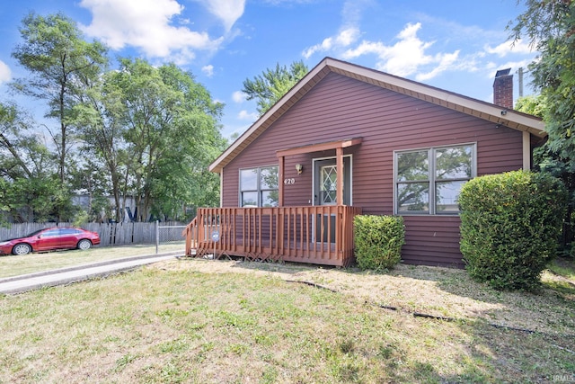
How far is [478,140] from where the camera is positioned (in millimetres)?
5762

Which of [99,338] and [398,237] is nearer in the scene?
[99,338]

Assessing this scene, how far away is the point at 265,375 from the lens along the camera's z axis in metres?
2.29

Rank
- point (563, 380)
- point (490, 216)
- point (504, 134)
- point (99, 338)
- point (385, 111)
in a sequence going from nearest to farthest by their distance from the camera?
1. point (563, 380)
2. point (99, 338)
3. point (490, 216)
4. point (504, 134)
5. point (385, 111)

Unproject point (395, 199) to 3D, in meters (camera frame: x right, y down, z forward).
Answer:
(2.50, 0.17, 6.58)

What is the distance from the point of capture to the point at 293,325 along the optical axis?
3146 mm

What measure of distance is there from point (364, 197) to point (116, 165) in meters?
15.6

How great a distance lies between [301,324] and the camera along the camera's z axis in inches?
124

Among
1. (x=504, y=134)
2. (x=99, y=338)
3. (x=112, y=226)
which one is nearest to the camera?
(x=99, y=338)

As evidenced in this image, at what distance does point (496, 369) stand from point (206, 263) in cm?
596

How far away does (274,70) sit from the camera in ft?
82.6

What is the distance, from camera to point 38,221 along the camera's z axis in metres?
14.0

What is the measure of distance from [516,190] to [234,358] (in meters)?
4.51

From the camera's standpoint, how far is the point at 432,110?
6270 mm

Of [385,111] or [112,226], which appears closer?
[385,111]

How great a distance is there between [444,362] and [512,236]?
2.83m

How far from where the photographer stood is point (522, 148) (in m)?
5.37

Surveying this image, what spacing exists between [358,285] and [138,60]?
18.3 m

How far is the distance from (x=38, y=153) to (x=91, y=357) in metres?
16.3

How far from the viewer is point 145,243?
16.0 meters

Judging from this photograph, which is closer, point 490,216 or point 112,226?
point 490,216

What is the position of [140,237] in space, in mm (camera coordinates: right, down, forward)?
(-8350, 2605, 16188)

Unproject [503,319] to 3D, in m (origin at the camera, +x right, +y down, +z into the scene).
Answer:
(2.45, 1.44, 3.22)
